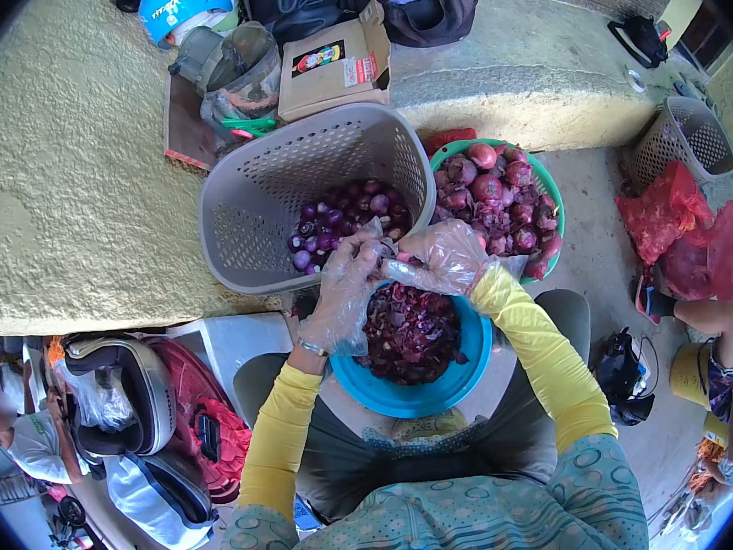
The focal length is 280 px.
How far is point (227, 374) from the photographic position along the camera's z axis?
506 mm

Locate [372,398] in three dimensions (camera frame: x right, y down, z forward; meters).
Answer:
(0.015, 0.310, 0.666)

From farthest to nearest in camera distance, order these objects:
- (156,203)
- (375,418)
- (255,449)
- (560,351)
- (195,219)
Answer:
(375,418) > (195,219) > (156,203) > (255,449) > (560,351)

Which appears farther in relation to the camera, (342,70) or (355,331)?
(342,70)

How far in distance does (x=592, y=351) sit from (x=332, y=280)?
938mm

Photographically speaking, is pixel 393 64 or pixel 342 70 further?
pixel 393 64

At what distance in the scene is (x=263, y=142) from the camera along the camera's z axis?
511 mm

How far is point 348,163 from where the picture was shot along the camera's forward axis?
0.70 m

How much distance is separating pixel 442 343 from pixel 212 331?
575 mm

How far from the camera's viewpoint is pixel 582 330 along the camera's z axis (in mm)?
325

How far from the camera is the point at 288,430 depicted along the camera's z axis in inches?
12.59

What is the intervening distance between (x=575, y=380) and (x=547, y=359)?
0.05 meters

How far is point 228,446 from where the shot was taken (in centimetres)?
44.4

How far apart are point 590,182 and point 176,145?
49.25 inches

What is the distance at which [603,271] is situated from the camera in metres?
0.73

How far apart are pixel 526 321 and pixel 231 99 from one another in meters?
0.66

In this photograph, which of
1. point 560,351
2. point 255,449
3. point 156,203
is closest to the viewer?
point 560,351

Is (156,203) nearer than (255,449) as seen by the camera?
No

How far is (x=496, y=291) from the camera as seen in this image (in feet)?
1.01

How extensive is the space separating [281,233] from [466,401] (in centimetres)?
78.3

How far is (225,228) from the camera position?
568 mm

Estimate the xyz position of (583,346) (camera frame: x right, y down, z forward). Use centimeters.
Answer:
(31.9, 10.4, 31.7)

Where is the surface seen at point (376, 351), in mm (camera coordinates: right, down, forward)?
(27, 209, 753)
